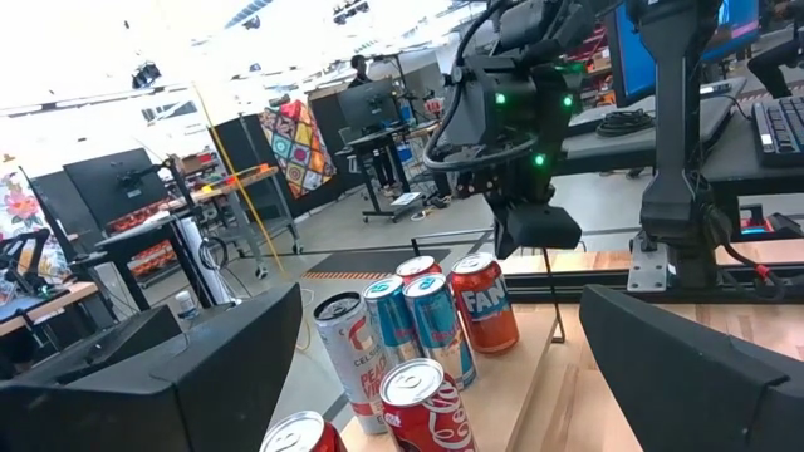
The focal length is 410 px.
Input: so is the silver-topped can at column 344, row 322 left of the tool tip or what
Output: yes
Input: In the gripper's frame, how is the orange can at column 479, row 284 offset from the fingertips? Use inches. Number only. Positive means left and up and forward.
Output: [-3.1, -7.0, 13.7]
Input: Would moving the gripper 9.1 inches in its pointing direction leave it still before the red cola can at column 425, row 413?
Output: no
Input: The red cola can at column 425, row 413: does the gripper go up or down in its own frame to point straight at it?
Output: down
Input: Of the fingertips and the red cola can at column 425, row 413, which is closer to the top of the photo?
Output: the fingertips
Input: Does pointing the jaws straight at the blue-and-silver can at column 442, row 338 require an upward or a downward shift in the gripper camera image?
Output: down
